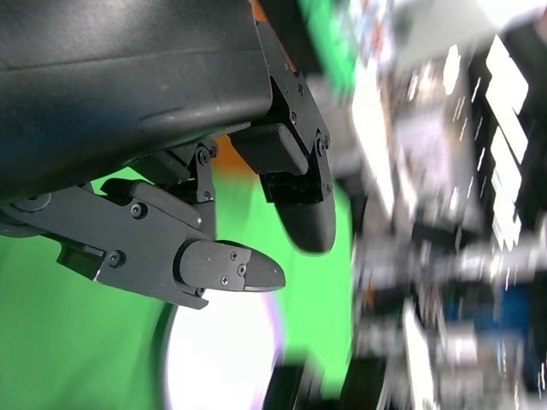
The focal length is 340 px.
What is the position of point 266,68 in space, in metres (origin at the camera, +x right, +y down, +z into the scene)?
(-0.004, -0.037, 0.090)

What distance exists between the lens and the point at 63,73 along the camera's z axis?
0.05 meters

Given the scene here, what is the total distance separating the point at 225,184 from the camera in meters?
0.42

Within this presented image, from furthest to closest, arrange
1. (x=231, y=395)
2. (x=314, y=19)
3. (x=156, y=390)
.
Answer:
(x=314, y=19) > (x=231, y=395) > (x=156, y=390)

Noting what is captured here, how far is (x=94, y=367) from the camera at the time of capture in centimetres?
23.6

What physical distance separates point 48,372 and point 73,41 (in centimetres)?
23.7

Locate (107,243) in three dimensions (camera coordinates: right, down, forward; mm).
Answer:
(-41, 9, 79)

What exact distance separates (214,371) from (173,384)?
58 mm

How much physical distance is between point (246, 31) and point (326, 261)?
619 millimetres

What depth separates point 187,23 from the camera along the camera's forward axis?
2.70 inches

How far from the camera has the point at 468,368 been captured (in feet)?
9.26

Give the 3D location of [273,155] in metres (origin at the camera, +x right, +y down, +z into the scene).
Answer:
(-0.002, -0.019, 0.123)

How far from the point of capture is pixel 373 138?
1.26 metres

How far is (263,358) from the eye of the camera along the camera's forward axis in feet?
1.39

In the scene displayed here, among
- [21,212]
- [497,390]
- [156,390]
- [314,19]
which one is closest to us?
[21,212]

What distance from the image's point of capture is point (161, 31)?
6.4 centimetres

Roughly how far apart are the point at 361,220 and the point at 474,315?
1767mm

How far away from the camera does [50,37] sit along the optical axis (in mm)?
51

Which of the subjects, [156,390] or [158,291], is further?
[156,390]

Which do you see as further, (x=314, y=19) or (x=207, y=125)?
(x=314, y=19)

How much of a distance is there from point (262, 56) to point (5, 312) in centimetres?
21.7

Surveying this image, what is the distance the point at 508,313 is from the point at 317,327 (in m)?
3.02

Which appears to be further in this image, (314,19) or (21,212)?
(314,19)
